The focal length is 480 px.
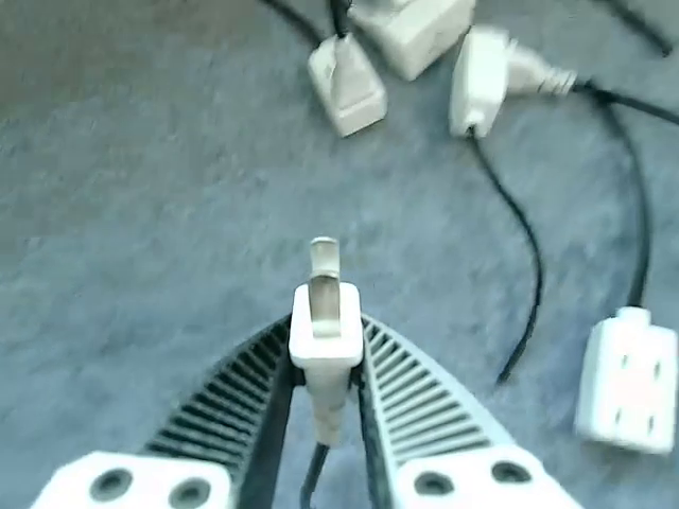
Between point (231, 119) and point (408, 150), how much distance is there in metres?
0.11

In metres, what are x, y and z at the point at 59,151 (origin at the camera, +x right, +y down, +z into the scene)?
(-0.182, -0.068, 0.313)

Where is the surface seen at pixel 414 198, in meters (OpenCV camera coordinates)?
(0.040, -0.030, 0.254)

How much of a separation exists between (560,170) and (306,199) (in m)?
0.13

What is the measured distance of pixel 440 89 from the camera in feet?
0.90

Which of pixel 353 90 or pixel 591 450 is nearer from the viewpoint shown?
pixel 591 450

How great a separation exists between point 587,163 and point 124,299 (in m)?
0.25

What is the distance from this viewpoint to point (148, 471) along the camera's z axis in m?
0.07

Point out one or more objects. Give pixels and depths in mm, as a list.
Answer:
- white outlet socket (628, 385): 187 mm
- white two-prong plug (324, 319): 111 mm

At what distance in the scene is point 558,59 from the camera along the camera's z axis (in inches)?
10.50

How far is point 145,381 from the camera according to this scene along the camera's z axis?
245mm

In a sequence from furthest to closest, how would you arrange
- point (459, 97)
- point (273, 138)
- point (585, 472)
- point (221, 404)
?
point (273, 138)
point (459, 97)
point (585, 472)
point (221, 404)

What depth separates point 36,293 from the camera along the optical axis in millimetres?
277

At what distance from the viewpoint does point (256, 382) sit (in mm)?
100

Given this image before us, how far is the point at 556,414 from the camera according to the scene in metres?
0.21

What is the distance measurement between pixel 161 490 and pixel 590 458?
0.19m

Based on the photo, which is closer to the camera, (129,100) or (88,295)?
(88,295)

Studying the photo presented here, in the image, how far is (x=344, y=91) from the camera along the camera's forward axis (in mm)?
255
